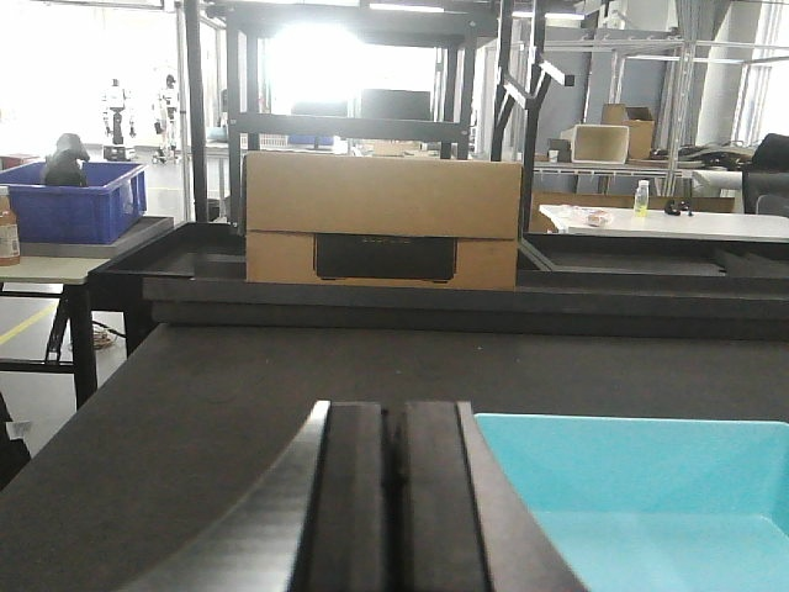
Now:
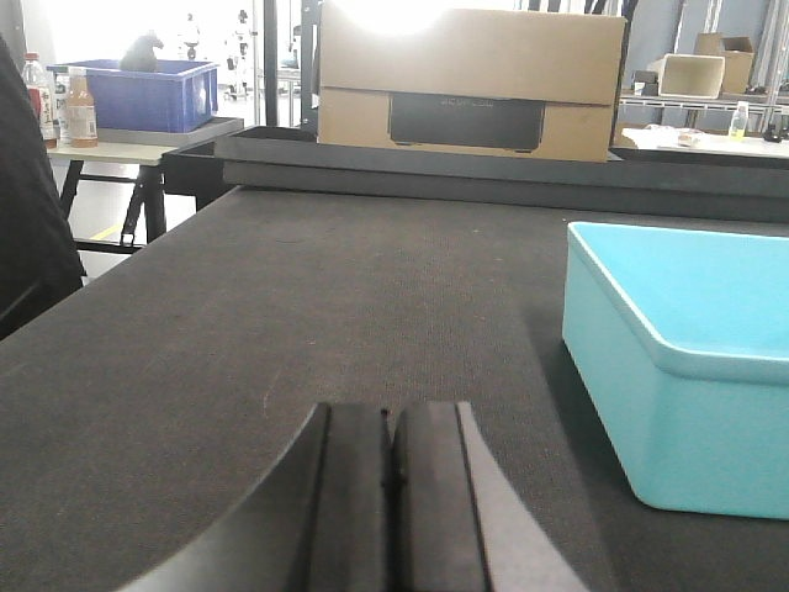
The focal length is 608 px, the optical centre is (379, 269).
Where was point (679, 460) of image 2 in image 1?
out of view
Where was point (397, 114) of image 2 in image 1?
[322, 252]
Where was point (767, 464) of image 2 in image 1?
out of view
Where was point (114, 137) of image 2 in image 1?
[37, 250]
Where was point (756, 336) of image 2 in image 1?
[637, 507]
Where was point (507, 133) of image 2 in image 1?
[424, 266]
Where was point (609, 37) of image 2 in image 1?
[509, 182]
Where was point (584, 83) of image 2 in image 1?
[490, 220]
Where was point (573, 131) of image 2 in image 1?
[484, 262]
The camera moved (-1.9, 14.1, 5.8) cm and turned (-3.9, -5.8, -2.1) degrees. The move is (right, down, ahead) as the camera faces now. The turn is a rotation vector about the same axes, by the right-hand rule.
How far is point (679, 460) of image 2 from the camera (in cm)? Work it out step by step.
Match in image 1: out of view, so can't triangulate
Depth by eye: about 31.9 cm
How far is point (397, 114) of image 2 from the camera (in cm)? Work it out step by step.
Match in image 1: (322, 252)
Lens distortion: small
Without the rotation = (322, 252) rotated by (3.9, 5.8, 2.1) degrees = (385, 210)
Shift in y = 210 - 114 = 96 px
Pixels from centre = 210 - 269 = -59 px
Depth = (focal length * move down - pixels from centre * move ahead) / shift = (608 * 14.1 - (-59) * 5.8) / 96 = (8572.8 - (-342.2)) / 96 = 8915 / 96 = 92.9 cm
